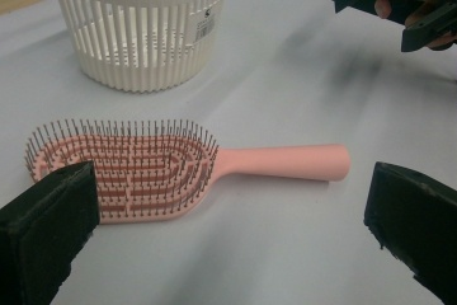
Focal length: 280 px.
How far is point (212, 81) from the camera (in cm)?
29.1
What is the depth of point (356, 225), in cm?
20.4
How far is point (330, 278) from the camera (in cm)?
17.6
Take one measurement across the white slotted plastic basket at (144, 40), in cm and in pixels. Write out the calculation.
Real size: about 12.6 cm
Edges: (74, 45), (212, 45)
Size in pixels = 212 - 74 = 138 px
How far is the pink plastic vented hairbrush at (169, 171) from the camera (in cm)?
19.6
